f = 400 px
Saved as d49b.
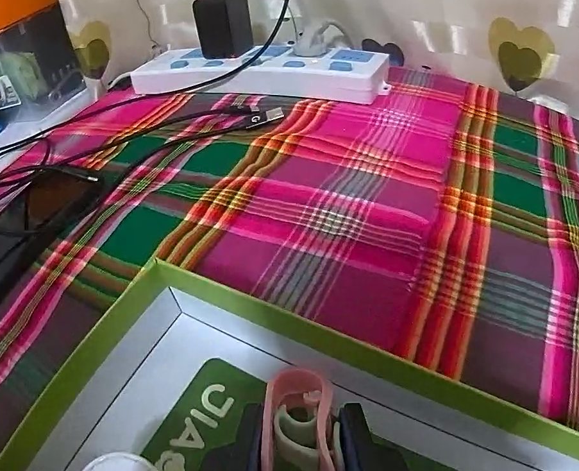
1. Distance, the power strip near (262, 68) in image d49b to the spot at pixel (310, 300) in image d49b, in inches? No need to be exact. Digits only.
9
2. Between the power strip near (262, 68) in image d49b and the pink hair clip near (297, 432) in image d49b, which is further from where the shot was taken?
power strip
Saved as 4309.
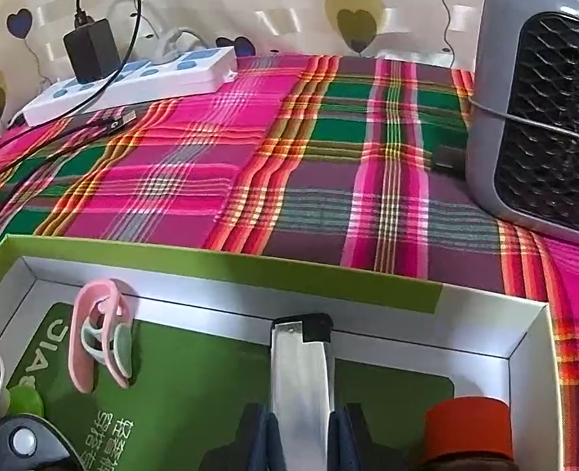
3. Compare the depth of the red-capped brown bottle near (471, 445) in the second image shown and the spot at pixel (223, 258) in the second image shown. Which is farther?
spot at pixel (223, 258) in the second image shown
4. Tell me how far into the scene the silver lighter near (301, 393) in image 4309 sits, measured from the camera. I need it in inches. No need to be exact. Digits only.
5
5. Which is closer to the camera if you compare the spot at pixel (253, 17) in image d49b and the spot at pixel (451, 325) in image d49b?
spot at pixel (451, 325) in image d49b
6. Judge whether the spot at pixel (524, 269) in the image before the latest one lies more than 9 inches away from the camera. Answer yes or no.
No
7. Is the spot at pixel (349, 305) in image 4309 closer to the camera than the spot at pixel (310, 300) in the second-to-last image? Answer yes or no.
Yes
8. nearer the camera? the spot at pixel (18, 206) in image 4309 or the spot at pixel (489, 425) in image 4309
spot at pixel (489, 425) in image 4309
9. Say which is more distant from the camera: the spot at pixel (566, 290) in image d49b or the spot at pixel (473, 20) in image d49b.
spot at pixel (473, 20) in image d49b
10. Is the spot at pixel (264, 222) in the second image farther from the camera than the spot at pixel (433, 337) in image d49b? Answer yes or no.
Yes
